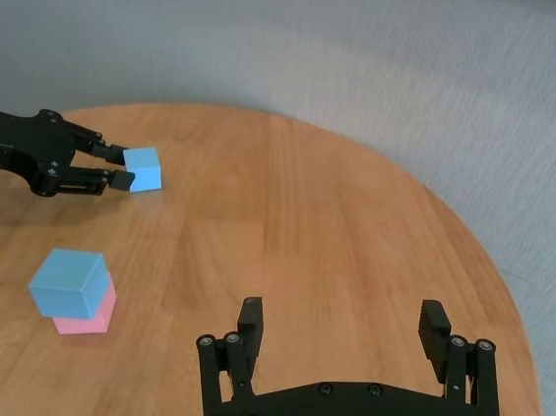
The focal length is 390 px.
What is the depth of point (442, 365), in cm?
14.0
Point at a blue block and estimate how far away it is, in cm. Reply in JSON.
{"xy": [69, 287], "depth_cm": 22.4}
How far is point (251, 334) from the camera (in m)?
0.145
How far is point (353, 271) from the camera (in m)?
0.352
